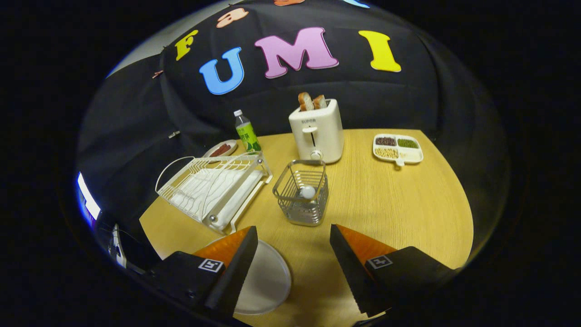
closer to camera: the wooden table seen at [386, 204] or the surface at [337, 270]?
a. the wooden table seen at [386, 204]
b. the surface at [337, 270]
b. the surface at [337, 270]
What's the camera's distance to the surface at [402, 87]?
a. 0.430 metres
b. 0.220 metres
a. 0.430 metres
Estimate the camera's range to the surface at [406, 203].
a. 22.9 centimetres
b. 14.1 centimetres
a. 22.9 centimetres
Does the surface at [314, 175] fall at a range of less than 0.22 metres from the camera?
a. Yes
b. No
b. No
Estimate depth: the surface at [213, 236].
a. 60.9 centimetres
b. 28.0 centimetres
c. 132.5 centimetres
b. 28.0 centimetres
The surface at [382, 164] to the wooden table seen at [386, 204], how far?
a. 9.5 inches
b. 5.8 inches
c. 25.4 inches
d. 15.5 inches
b. 5.8 inches
